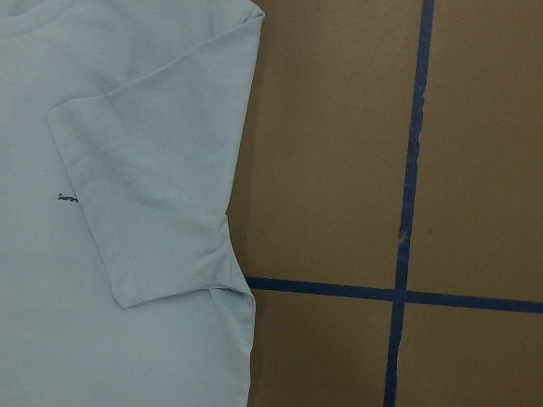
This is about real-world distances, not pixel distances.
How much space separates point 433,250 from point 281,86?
0.625 feet

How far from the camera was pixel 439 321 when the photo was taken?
368 millimetres

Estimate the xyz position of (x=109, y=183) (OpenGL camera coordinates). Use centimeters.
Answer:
(-13.9, 1.7, -36.7)

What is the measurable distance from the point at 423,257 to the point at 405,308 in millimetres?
46

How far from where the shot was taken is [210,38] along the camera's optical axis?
36.5 cm

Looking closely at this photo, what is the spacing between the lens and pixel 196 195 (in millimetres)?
366

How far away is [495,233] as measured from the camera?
1.198 feet

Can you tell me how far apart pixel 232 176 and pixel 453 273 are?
205 mm

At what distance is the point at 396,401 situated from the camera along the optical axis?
37.0 cm

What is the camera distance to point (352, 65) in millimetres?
365

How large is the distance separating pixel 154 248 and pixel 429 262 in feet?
0.77

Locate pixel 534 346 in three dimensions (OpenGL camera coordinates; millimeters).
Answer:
(224, -122, -367)

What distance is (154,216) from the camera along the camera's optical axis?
1.202 ft

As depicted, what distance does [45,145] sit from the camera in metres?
0.37

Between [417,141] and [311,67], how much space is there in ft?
0.36

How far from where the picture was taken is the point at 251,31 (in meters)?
0.36

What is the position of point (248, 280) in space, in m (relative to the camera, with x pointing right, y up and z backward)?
(-0.020, -0.066, -0.371)

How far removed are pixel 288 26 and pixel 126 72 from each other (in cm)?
14.4
